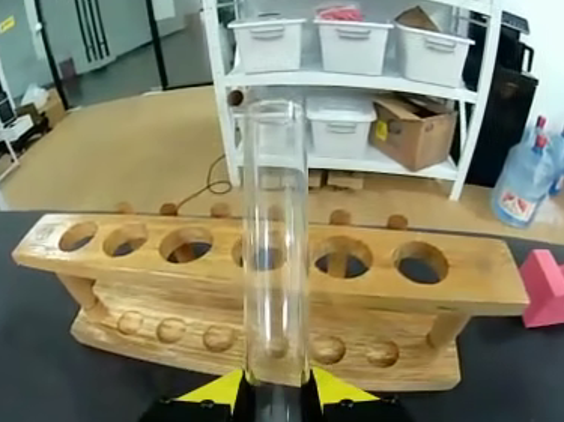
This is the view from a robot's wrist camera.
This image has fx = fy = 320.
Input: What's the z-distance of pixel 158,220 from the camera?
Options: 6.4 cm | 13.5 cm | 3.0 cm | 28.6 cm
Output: 13.5 cm
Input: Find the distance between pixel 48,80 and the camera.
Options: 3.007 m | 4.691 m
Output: 3.007 m
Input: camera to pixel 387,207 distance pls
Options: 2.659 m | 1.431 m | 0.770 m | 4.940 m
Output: 1.431 m
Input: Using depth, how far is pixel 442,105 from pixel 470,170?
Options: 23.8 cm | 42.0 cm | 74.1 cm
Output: 42.0 cm
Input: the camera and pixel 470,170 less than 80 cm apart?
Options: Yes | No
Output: No
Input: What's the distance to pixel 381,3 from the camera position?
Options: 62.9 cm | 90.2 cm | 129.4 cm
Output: 129.4 cm
